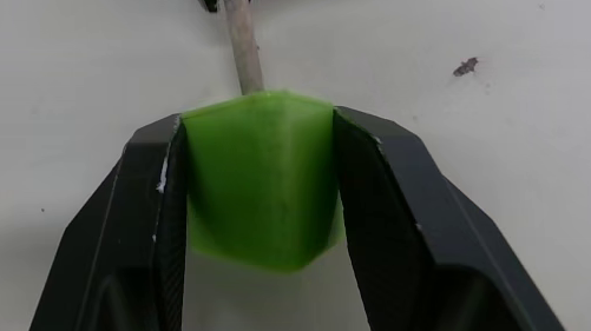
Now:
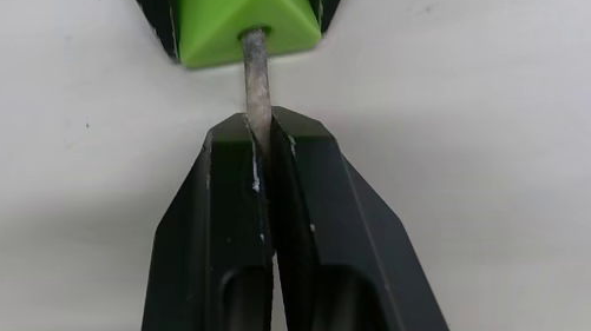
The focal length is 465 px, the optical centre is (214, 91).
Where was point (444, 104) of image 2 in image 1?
hidden
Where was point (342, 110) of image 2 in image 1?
hidden
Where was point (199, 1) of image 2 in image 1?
moved
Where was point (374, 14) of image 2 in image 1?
hidden
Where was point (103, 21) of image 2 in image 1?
[69, 87]
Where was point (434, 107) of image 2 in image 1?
hidden
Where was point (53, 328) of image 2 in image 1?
out of view
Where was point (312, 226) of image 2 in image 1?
on the gripper
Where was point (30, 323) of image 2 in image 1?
out of view
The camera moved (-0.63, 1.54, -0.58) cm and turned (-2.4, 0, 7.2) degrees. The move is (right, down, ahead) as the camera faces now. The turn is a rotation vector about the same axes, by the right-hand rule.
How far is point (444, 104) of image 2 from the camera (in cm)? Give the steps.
In image 1: hidden, so can't triangulate
Depth ≈ 10.3 cm
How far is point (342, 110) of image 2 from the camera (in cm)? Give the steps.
In image 1: hidden, so can't triangulate
Depth ≈ 10.4 cm
